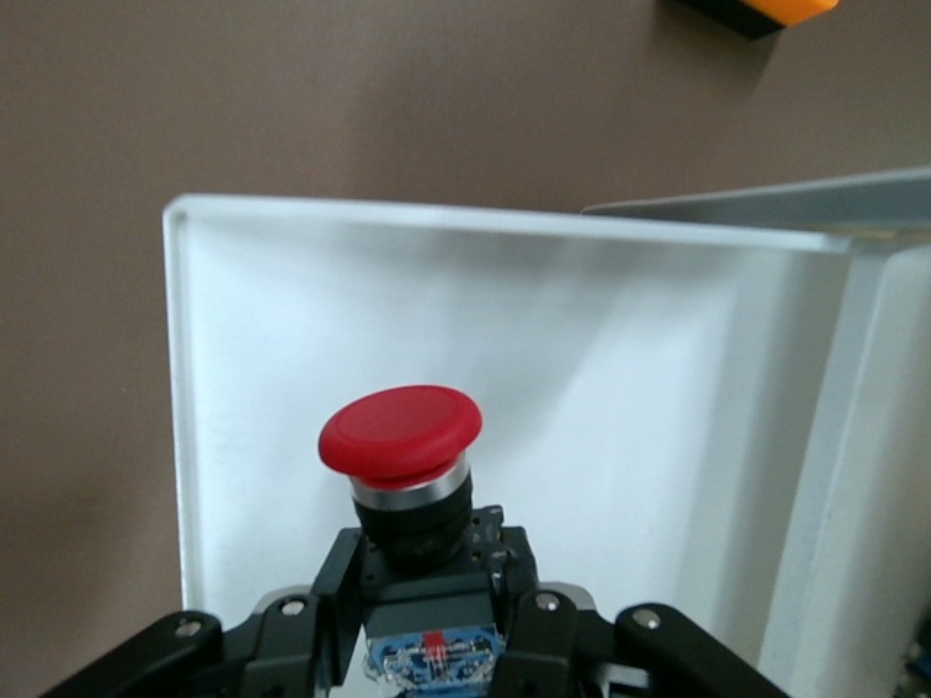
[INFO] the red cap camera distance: 12.9cm
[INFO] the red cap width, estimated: 3.9cm
